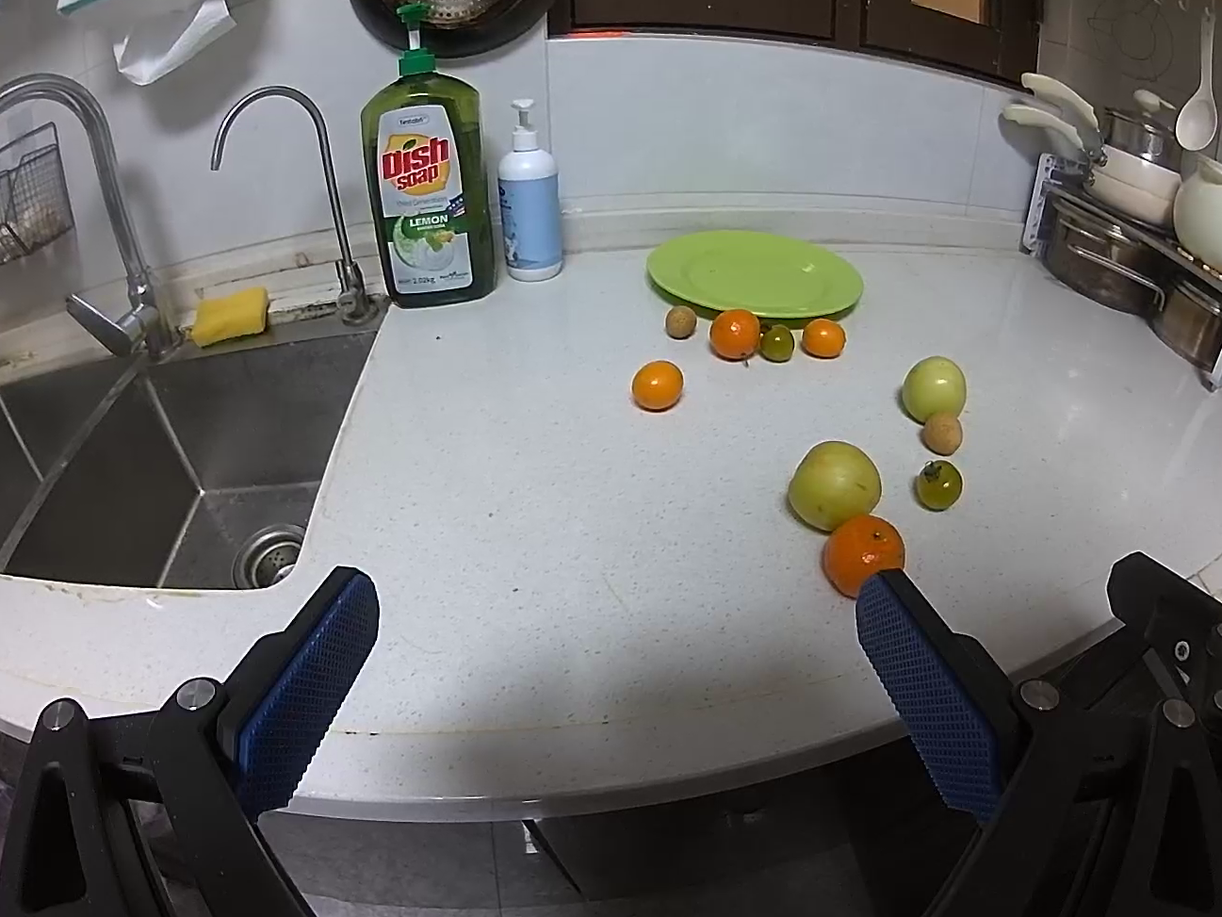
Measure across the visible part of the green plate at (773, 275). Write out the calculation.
Actual size ≈ 22.5 cm
Edges: (647, 260), (863, 287)
Apparent size = √((863 - 647)² + (287 - 260)²) = 218 px
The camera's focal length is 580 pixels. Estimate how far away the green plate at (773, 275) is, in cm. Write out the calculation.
Depth = focal length × actual size / apparent size = 580 × 22.5 / 218 = 59.9 cm
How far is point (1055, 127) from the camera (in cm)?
57.3
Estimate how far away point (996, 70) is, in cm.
64.6
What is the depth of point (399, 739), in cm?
21.2
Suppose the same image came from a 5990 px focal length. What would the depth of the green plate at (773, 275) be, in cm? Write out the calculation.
Depth = focal length × actual size / apparent size = 5990 × 22.5 / 218 = 618.2 cm
